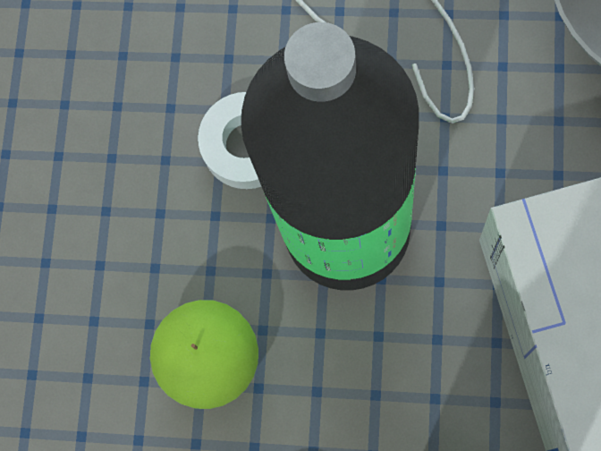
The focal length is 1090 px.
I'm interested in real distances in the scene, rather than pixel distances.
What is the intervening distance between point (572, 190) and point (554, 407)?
13.2cm

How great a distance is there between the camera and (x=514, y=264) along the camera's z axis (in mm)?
655

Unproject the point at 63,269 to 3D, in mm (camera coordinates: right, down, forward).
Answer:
(-168, 31, 770)

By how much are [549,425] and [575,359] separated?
0.181ft

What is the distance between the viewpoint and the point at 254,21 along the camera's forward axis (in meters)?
0.804

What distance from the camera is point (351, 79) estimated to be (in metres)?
0.466

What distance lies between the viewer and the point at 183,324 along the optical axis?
0.691 meters

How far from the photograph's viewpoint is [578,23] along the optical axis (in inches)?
29.68

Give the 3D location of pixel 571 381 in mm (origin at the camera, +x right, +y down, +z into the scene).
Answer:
(158, 91, 636)

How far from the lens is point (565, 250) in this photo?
0.655m

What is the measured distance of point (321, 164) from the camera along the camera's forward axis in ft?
1.659

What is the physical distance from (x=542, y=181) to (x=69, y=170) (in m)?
0.337

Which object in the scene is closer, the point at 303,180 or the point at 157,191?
the point at 303,180

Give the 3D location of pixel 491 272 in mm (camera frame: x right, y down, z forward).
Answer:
(129, 32, 735)

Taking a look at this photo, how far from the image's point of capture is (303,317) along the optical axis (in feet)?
2.455

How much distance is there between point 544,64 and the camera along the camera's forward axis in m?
0.778

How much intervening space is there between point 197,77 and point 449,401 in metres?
0.294

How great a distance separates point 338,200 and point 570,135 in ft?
0.981

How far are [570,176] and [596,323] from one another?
14.7cm
